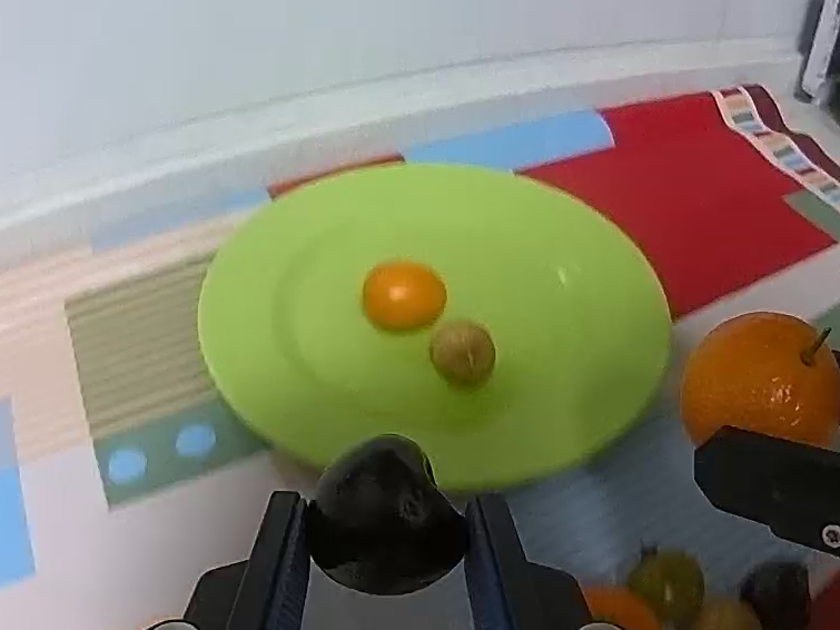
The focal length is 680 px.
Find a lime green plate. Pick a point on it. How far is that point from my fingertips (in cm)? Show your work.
Where the fingertips would meet: at (384, 516), depth ≈ 13.1 cm
Lime green plate: at (570, 303), depth ≈ 32.1 cm
Forward = object depth - fingertip depth = 32.1 - 13.1 = 19.0 cm
Right of the fingertips ≈ 8.9 cm
Down from the fingertips ≈ -5.1 cm
Straight-line distance = √(forward² + right² + down²) = √(19.0² + 8.9² + (-5.1)²) = 21.6 cm
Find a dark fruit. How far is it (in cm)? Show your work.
Pixel: (378, 524)
Edges: (338, 459), (419, 588)
Size in pixels = √((419 - 338)² + (588 - 459)²) = 152 px
Real size ≈ 2.6 cm
Distance from the camera = focal length · real size / size in pixels = 680 · 2.6 / 152 = 11.6 cm
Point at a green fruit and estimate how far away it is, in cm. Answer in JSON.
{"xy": [669, 580], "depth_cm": 20.2}
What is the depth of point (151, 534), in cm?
24.0
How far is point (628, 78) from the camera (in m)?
0.446
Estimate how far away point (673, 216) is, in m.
0.388
